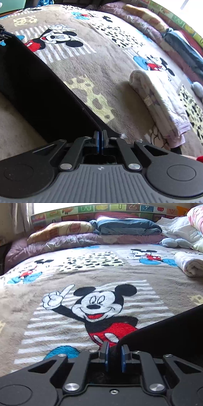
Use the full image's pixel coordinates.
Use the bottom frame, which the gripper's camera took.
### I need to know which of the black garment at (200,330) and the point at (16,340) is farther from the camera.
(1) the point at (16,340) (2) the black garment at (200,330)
(1) the point at (16,340)

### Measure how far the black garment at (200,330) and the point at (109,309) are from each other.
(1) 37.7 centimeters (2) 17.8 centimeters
(2) 17.8 centimeters

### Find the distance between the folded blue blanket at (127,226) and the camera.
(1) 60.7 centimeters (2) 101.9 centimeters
(2) 101.9 centimeters

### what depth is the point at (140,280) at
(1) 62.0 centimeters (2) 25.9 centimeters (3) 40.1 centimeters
(3) 40.1 centimeters

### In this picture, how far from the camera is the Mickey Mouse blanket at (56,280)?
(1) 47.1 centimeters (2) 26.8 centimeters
(1) 47.1 centimeters

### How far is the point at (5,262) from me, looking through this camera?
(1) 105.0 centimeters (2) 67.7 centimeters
(1) 105.0 centimeters

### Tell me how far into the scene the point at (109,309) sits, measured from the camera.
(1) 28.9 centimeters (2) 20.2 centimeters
(1) 28.9 centimeters

